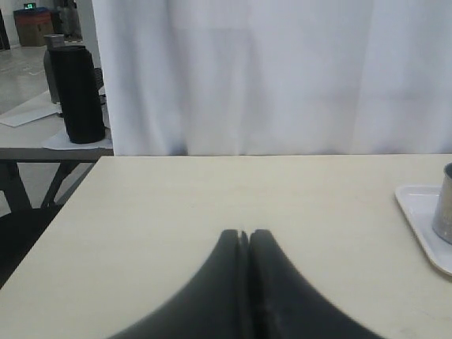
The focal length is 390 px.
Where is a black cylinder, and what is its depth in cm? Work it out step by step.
Pixel: (76, 94)
Opposite edges: (67, 45), (89, 142)
Size in the image = sqrt((89 - 67)**2 + (142 - 45)**2) = 99 px
Real size ~ 18.4 cm
Depth = focal length * real size / size in the image = 390 * 18.4 / 99 = 72.5 cm
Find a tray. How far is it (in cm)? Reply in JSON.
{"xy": [442, 261], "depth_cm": 43.9}
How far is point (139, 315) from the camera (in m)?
0.372
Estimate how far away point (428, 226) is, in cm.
50.1
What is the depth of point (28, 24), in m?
4.579
